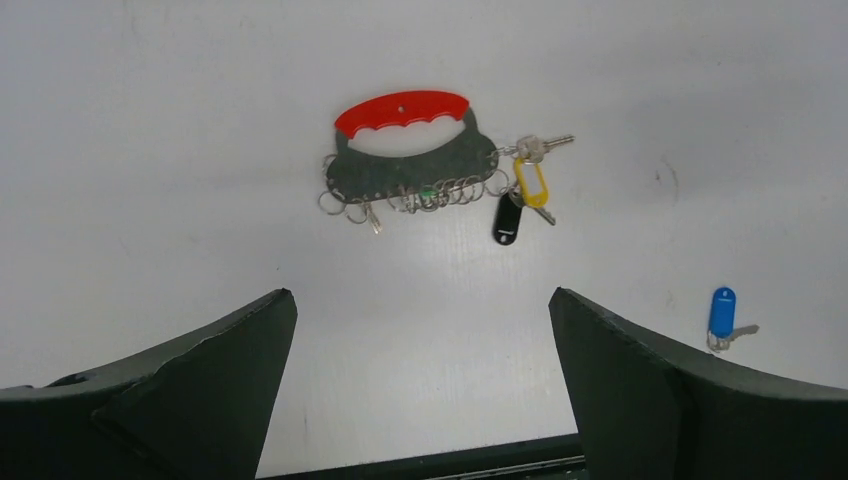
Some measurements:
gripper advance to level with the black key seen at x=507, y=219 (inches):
7.4
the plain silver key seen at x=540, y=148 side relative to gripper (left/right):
right
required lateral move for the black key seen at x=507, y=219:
right
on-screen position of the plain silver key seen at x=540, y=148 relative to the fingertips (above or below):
above
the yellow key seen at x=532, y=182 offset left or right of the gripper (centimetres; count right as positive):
+9.4
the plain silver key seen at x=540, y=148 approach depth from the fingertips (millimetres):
238
